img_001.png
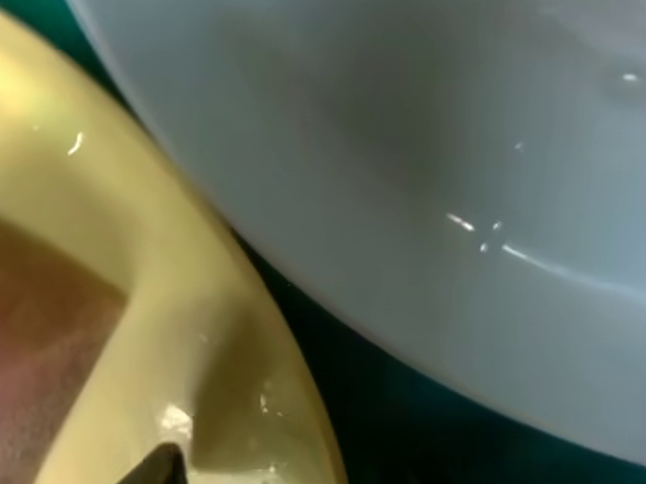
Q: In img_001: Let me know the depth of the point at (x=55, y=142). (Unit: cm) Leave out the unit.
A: 9.2
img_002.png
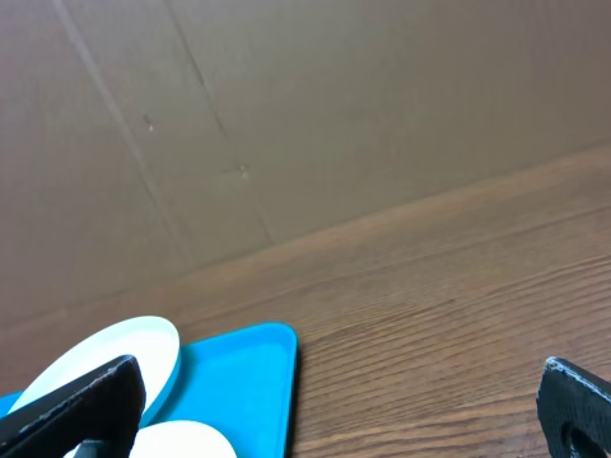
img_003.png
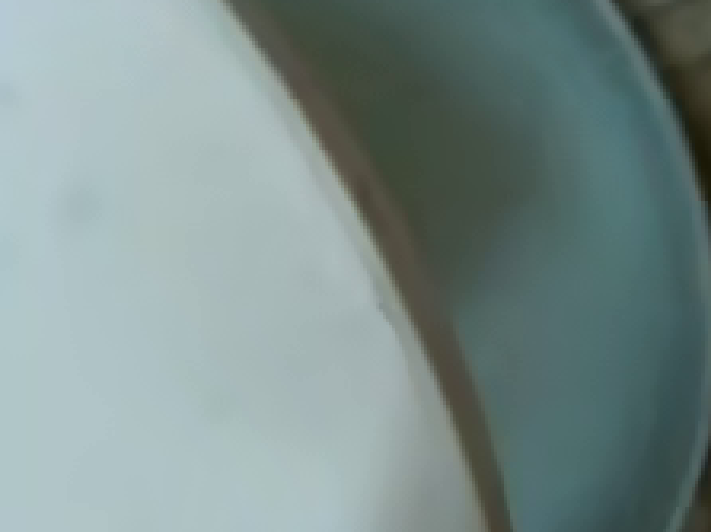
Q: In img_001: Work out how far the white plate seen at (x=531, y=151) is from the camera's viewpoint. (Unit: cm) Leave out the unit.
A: 8.1
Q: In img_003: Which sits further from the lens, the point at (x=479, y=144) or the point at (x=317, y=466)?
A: point at (x=479, y=144)
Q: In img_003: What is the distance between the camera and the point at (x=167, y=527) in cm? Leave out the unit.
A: 11.0
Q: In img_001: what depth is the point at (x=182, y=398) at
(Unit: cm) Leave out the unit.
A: 9.6
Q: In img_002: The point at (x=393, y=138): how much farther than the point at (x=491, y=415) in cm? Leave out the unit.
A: 31.1
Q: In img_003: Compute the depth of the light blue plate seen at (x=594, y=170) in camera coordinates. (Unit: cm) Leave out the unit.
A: 18.6
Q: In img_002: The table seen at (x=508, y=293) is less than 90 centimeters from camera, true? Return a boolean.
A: true
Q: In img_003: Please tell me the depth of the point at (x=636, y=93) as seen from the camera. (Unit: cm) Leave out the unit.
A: 17.9
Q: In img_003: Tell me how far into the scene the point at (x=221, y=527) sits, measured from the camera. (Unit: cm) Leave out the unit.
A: 10.7
